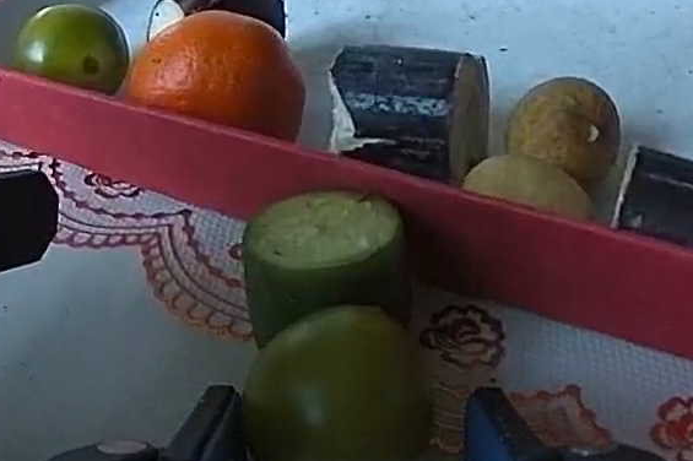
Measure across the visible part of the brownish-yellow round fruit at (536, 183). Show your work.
Real span ≈ 2.5 cm
Edges: (475, 167), (589, 197)
Span in the image = √((589 − 475)² + (197 − 167)²) = 118 px
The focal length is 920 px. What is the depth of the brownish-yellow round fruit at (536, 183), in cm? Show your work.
Depth = focal length × real span ÷ span in the image = 920 × 2.5 ÷ 118 = 19.5 cm
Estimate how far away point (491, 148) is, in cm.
24.3
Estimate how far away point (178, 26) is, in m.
0.221
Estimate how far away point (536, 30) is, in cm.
29.4
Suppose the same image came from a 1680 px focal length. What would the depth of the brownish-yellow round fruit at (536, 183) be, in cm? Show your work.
Depth = focal length × real span ÷ span in the image = 1680 × 2.5 ÷ 118 = 35.6 cm
